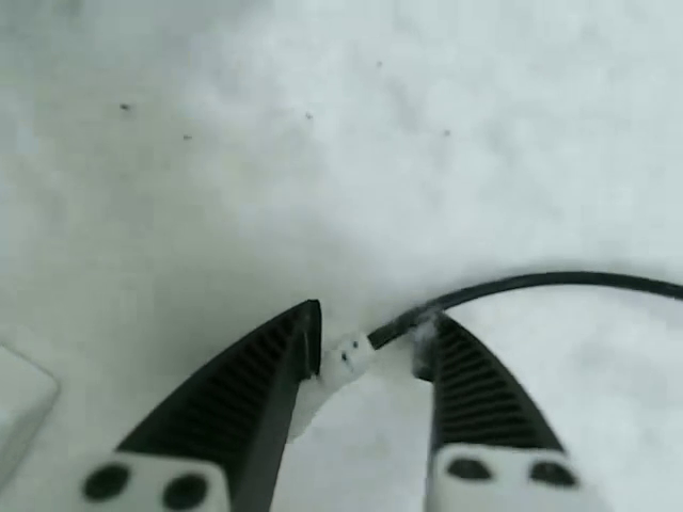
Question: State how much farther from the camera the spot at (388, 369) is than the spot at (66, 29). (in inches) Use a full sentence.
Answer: Along the viewing axis, the spot at (388, 369) lies beyond the spot at (66, 29) by 0.9 in.

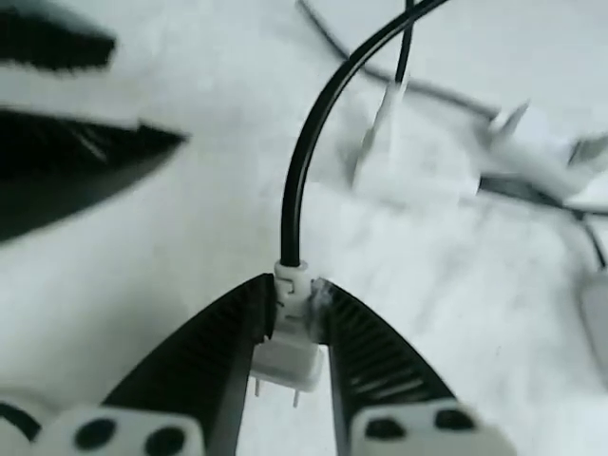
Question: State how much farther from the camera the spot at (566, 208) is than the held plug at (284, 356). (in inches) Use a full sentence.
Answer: Along the viewing axis, the spot at (566, 208) lies beyond the held plug at (284, 356) by 3.2 in.

